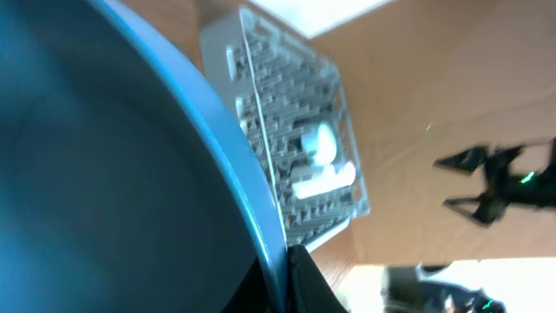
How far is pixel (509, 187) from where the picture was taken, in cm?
46.9 centimeters.
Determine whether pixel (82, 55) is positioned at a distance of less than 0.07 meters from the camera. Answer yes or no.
No.
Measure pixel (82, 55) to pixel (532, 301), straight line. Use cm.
130.2 centimeters.
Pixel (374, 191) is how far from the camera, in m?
0.915 meters.
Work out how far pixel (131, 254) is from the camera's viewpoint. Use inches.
5.5 inches.
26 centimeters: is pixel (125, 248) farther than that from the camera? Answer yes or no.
No.
